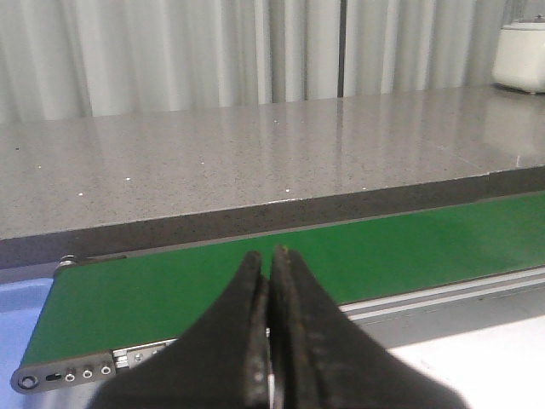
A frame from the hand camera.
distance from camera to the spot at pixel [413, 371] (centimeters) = 6.4
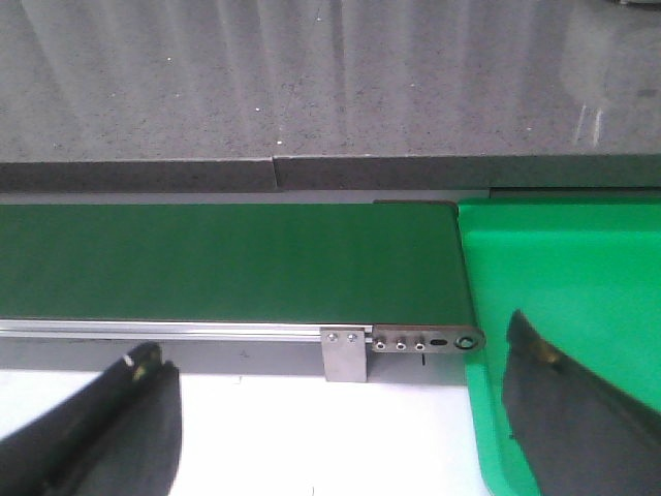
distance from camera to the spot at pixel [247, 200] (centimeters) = 55.3
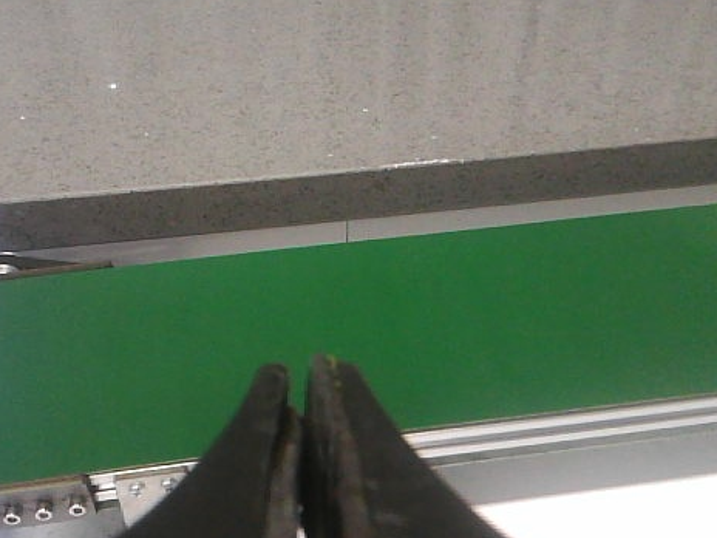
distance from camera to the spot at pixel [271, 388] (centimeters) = 11.0
